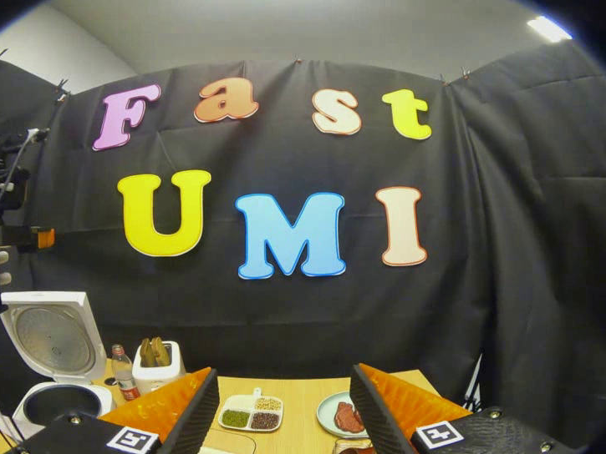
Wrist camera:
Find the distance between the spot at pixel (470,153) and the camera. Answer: About 96.2 centimetres.
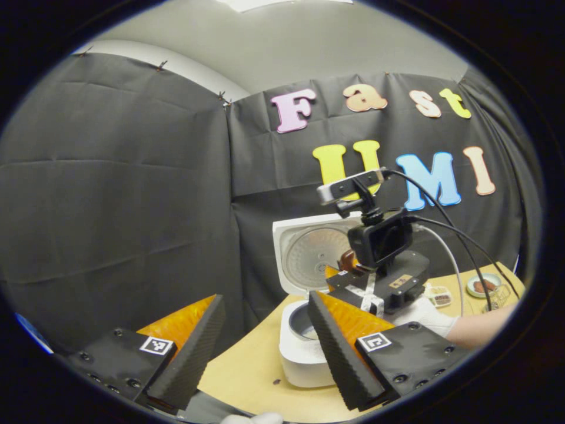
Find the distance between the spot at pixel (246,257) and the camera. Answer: About 114.5 centimetres.
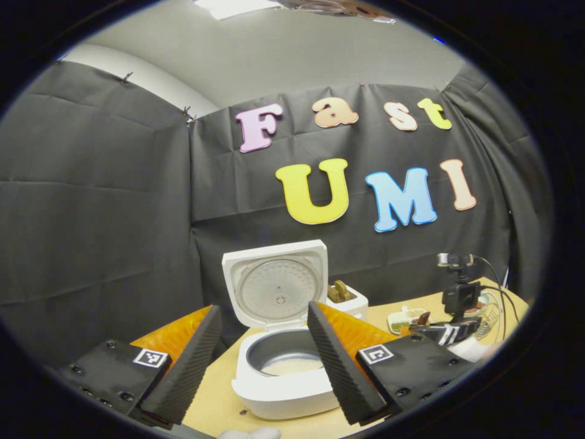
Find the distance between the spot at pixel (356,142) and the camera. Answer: About 93.3 centimetres.
